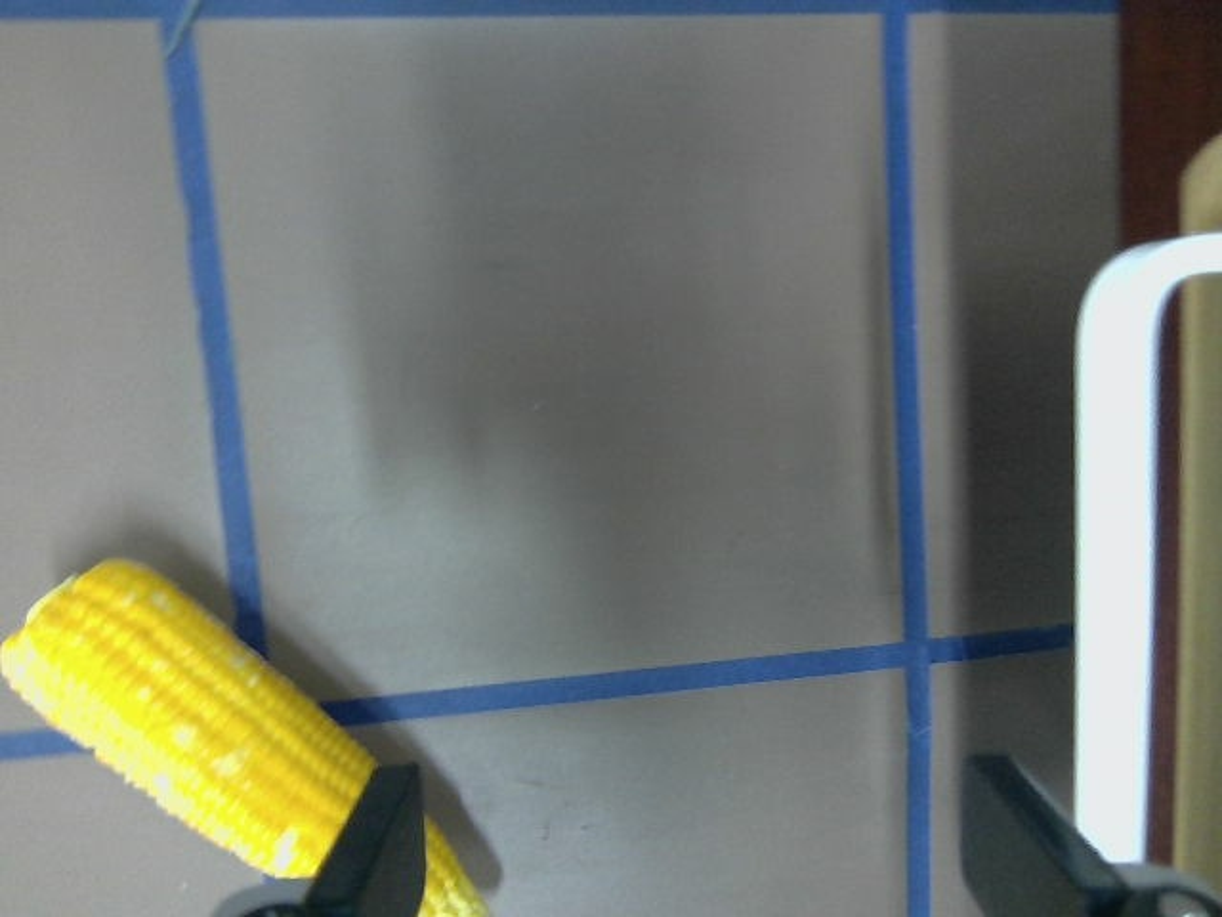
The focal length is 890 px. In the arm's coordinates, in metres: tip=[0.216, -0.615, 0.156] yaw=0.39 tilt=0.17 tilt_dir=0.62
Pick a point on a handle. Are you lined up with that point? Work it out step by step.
Handle: at (1116, 535)
Going straight down, the gripper lands at: (580, 589)
Error right in the picture: about 0.092 m
Error up in the picture: about 0.039 m
Picture right, in the arm's axes = (cos(yaw), sin(yaw)) = (cos(0.39), sin(0.39)) = (0.925, 0.380)
Picture up, in the arm's axes = (-sin(yaw), cos(yaw)) = (-0.380, 0.925)
Move = error right * picture right + error up * picture up = 0.092 * (0.925, 0.380) + 0.039 * (-0.380, 0.925) = (0.070, 0.071) m
New position = tip + move = (0.216, -0.615) + (0.070, 0.071) = (0.286, -0.544) m
Distance to move = sqrt(0.070^2 + 0.071^2) = 0.100 m
Lined up (within 0.02 m)? 0.100 >= 0.02, so no
